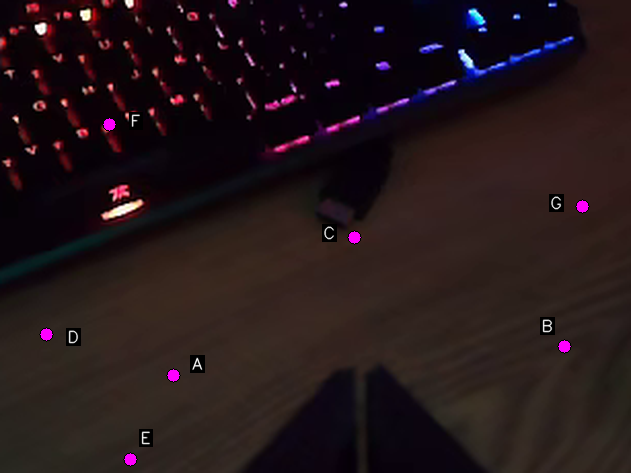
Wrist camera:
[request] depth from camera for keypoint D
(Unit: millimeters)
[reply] about 332 millimetres
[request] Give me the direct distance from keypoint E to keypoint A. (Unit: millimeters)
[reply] about 33 millimetres
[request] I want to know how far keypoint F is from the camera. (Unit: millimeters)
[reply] about 354 millimetres
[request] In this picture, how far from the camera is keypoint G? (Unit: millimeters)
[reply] about 380 millimetres
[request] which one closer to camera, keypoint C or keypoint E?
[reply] keypoint E
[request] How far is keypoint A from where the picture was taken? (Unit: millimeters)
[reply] about 323 millimetres
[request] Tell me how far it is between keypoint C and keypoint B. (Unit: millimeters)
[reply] about 88 millimetres
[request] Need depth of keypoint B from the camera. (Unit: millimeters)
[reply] about 337 millimetres
